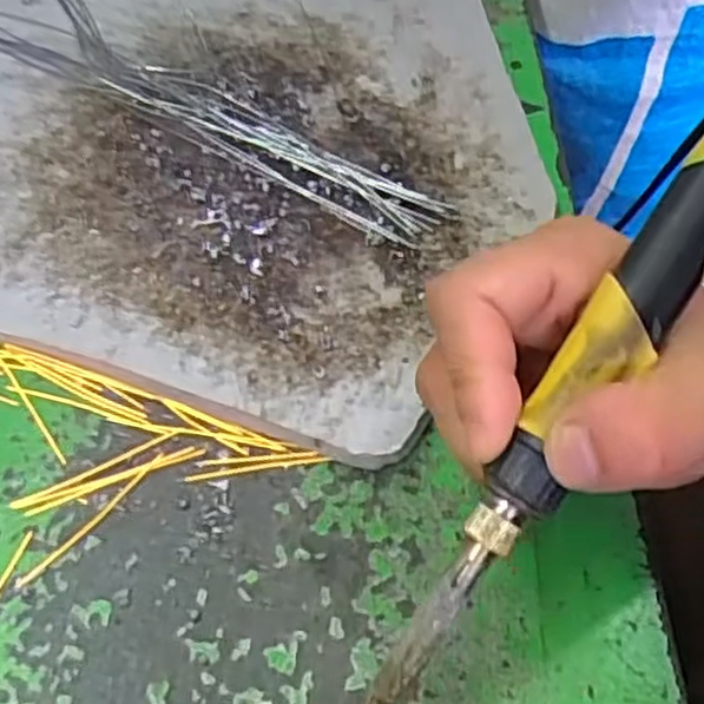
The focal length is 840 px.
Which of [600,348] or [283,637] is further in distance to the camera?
[283,637]

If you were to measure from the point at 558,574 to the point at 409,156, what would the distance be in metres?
0.16

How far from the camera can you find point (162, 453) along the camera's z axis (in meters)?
0.25

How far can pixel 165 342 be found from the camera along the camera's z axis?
0.27 meters

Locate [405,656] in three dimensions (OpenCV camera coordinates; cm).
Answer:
(1.2, 7.0, 19.2)

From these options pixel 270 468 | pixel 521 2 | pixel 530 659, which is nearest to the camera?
pixel 530 659

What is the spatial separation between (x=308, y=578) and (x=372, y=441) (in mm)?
43

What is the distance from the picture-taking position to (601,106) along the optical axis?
67.0cm

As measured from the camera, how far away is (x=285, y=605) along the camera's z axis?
22.9cm

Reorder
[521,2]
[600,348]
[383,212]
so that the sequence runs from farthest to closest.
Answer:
[521,2] → [383,212] → [600,348]

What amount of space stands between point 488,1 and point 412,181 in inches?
5.62

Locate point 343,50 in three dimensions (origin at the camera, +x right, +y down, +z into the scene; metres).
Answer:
(-0.003, -0.127, 0.354)

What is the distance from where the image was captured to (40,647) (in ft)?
0.72

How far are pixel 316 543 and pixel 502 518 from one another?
0.07 meters

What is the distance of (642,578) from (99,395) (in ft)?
0.56

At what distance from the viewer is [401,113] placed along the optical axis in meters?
0.33

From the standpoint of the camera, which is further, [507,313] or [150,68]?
[150,68]

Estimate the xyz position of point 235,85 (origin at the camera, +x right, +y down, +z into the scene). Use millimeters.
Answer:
(-47, -106, 336)

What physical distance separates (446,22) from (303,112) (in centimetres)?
8.7

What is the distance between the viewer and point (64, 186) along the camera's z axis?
0.994 ft

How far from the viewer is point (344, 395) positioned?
255 millimetres

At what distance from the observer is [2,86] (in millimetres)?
334

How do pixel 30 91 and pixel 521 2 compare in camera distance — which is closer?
pixel 30 91
